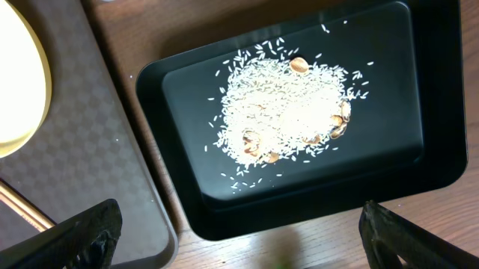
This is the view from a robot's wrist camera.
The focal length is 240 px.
| gripper lateral delta to the brown tray at <77, 167> | Left 182 mm |
| gripper tip distance to the black tray at <400, 158> | 242 mm |
| lens-to-brown tray at <77, 167> distance | 273 mm |
